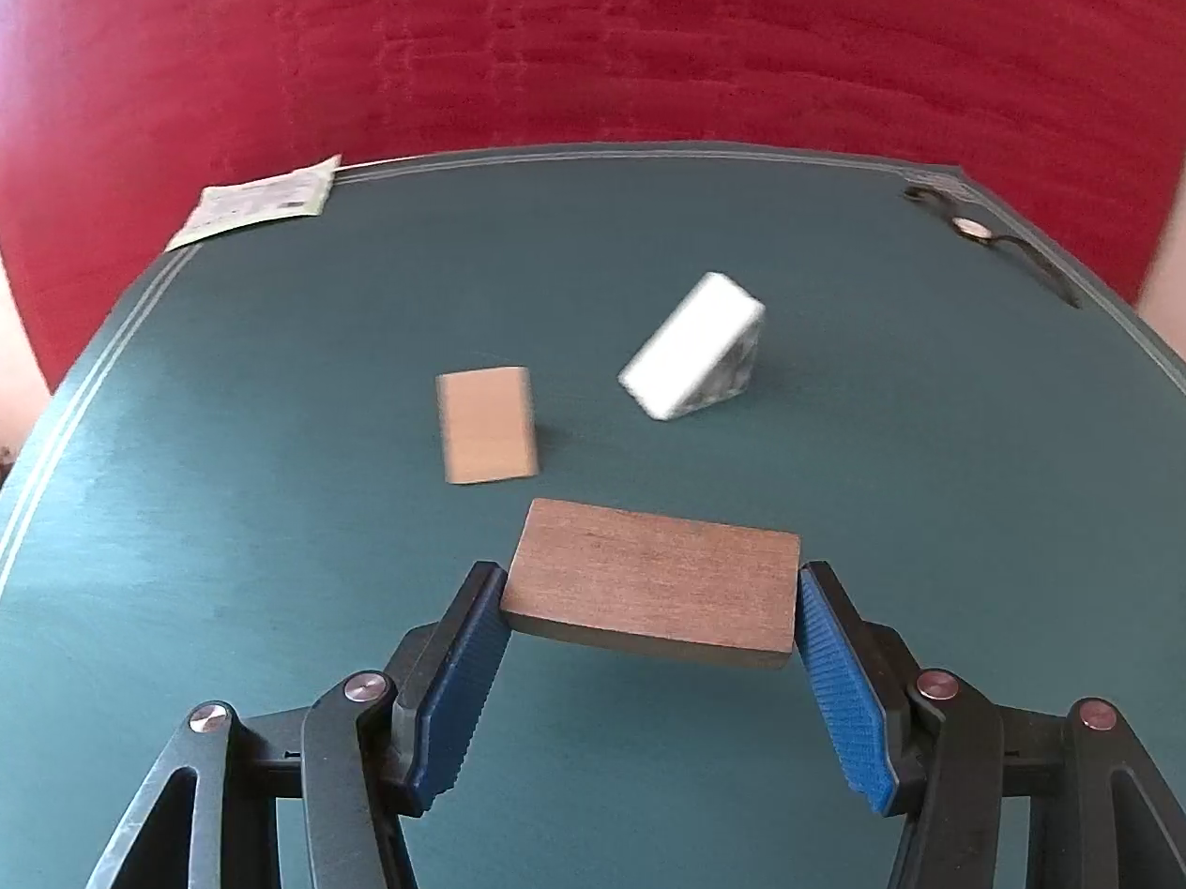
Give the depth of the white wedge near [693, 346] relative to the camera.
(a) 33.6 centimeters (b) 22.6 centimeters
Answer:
(b)
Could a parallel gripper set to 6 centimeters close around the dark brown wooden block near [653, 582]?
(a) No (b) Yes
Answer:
(b)
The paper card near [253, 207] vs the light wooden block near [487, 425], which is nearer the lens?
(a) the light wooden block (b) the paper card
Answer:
(a)
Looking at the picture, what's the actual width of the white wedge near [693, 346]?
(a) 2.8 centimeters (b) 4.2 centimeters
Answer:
(b)
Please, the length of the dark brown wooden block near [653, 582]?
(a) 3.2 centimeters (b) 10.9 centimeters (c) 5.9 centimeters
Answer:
(c)
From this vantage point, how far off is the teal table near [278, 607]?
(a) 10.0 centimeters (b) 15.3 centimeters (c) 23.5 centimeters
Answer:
(b)
